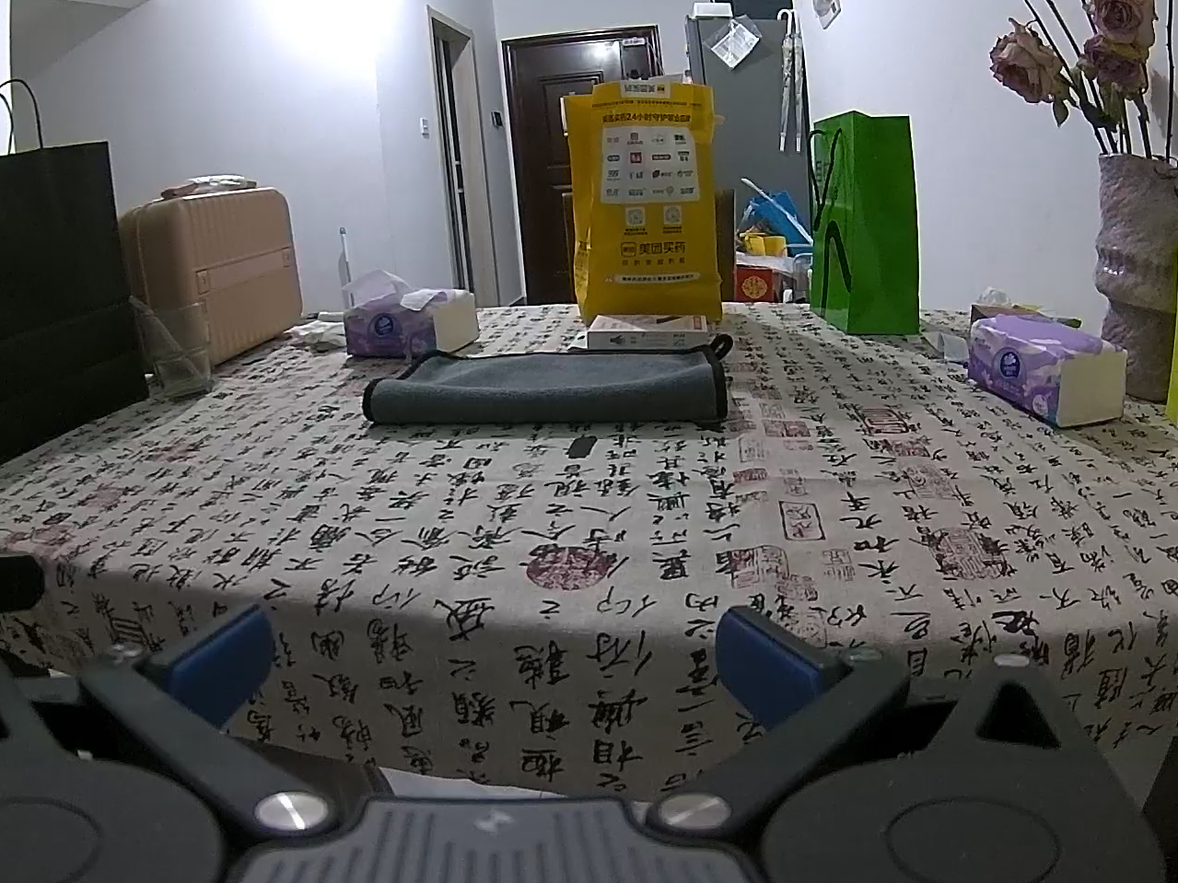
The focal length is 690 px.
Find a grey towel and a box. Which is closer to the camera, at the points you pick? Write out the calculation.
Grey towel: at (578, 386), depth ~ 51.7 cm
Box: at (1059, 373), depth ~ 39.5 cm
Comparison: 39.5 < 51.7
Closer to the camera: box
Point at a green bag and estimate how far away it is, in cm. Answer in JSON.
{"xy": [865, 219], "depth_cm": 67.4}
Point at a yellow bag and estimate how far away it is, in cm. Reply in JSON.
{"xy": [640, 140], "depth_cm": 72.0}
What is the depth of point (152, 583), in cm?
35.1
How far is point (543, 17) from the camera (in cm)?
430.2
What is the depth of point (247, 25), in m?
2.83
